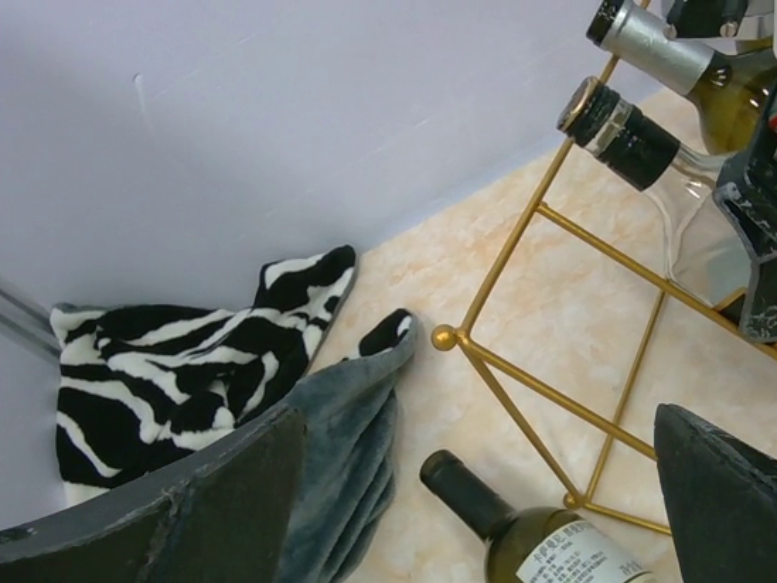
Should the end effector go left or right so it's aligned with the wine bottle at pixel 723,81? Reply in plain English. Right, judging by the image.
